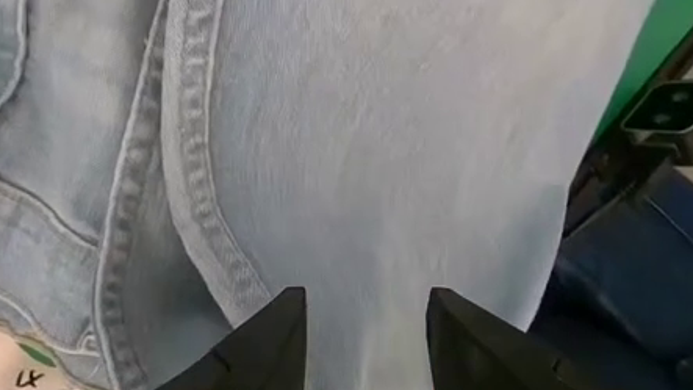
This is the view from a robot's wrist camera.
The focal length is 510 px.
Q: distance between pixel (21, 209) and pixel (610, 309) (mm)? 319
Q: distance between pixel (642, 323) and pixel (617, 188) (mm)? 82
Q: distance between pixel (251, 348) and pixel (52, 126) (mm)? 160
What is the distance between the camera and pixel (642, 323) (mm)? 309
